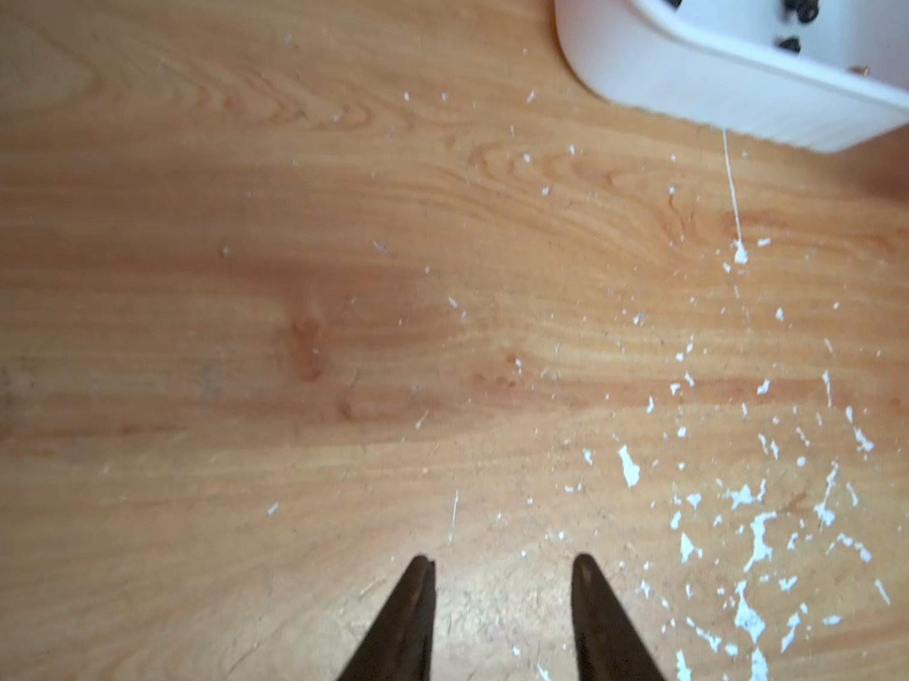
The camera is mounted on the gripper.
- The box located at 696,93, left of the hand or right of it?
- That's right.
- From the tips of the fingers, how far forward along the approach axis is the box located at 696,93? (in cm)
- 17.2 cm along the approach axis.
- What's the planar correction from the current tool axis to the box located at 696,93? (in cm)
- Move the gripper 9.8 cm right and 10.3 cm up.
